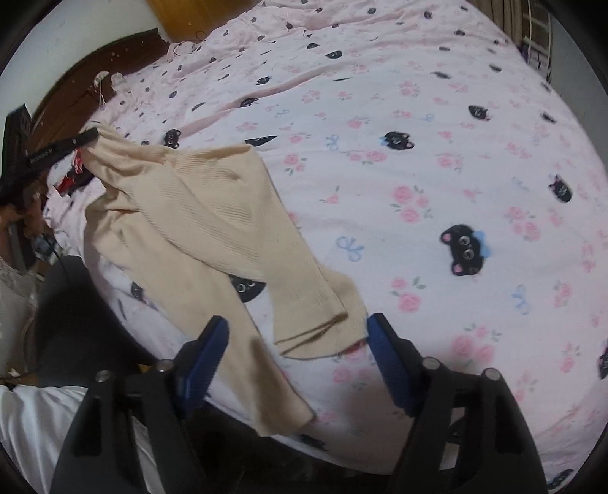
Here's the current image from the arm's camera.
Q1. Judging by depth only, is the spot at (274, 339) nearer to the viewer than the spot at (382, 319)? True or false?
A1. false

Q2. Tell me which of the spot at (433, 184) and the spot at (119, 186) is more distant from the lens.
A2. spot at (119, 186)

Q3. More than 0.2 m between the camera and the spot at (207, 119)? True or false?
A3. true

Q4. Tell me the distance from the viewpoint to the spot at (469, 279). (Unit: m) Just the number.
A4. 0.112

